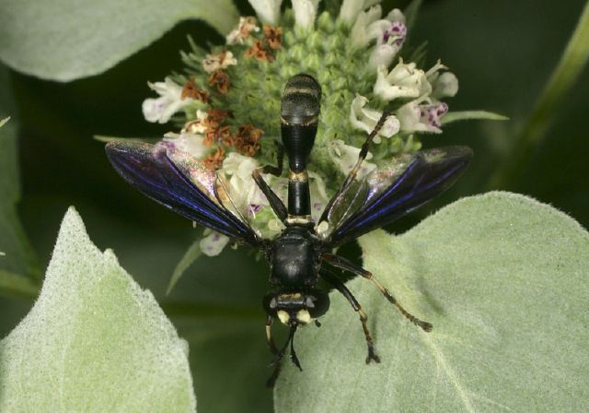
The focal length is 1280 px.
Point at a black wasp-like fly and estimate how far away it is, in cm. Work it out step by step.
Location: (299, 226)
Edge pixels: (114, 168), (451, 184)
Size in the image = √((451 - 114)² + (184 - 168)²) = 337 px
True size ≈ 1.8 cm
Distance = focal length · true size / size in the image = 1280 · 1.8 / 337 = 6.8 cm
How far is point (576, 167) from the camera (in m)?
0.09
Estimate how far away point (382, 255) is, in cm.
6.9
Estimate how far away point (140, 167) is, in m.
0.07
